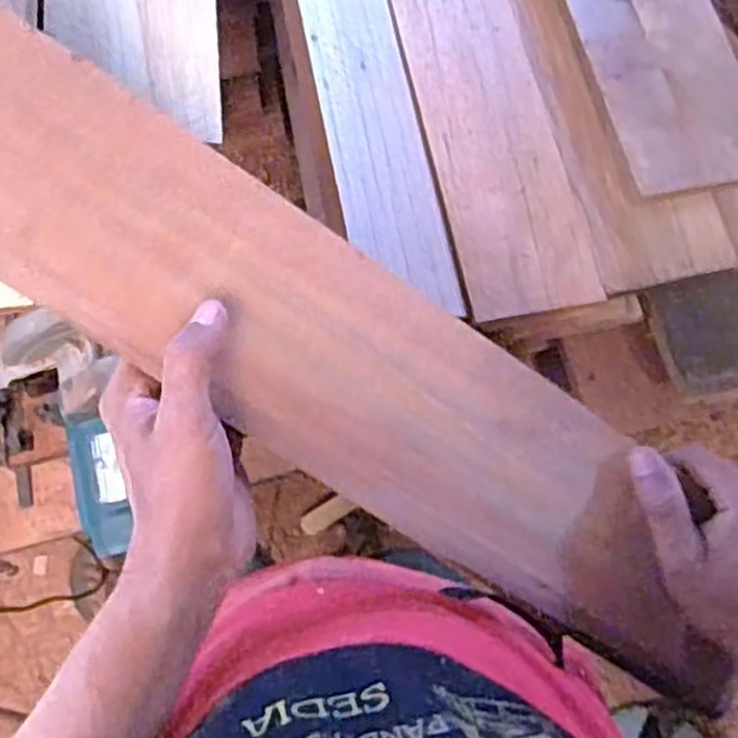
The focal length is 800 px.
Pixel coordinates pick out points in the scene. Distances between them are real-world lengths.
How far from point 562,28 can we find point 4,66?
20.70 inches

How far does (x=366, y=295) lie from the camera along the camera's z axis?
42.0 centimetres

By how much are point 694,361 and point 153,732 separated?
54.4cm

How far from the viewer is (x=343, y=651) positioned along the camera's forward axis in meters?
0.399

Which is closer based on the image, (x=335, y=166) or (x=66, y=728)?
(x=66, y=728)

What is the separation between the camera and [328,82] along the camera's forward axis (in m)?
0.614

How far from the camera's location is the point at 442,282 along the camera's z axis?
64.1cm

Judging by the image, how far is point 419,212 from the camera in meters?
0.648

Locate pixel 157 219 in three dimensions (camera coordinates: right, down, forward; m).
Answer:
(-0.104, -0.074, 0.376)

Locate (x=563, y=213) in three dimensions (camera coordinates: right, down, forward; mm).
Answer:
(157, -132, 659)

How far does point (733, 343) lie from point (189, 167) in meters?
0.526

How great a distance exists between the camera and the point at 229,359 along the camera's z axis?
39.9 centimetres

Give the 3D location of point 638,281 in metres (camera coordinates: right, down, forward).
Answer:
(0.211, -0.076, 0.656)

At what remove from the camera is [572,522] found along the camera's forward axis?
47.5 cm

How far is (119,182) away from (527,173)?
39.9 cm

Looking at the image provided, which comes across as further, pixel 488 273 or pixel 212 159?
pixel 488 273

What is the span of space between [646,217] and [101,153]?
0.465 m

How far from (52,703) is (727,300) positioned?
601 mm

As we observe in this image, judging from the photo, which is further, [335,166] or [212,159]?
[335,166]

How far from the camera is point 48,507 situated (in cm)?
76.6

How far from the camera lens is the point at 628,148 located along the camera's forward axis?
2.135ft
